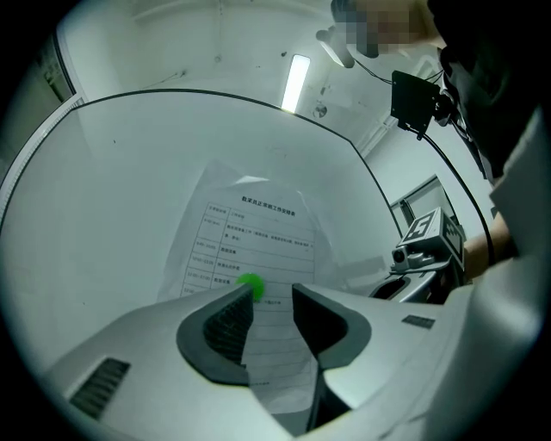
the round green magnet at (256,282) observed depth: 5 inches
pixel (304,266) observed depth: 7 inches
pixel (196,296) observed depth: 3 inches
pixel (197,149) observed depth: 7 inches
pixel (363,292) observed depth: 7 inches
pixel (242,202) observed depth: 7 inches
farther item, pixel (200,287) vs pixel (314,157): Pixel (314,157)
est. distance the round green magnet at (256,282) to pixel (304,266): 3 inches
